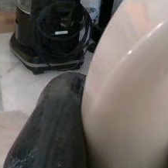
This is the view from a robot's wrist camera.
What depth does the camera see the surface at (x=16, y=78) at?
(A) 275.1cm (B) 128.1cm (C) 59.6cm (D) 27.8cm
(B)
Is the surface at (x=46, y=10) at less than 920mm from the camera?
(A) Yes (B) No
(B)
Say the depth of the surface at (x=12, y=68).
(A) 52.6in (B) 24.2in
(A)
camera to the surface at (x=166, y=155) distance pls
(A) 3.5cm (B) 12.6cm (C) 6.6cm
(C)
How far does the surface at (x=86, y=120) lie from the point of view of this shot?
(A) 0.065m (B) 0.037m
(A)
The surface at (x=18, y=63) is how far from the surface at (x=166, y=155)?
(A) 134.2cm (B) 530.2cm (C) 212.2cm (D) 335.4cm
(A)
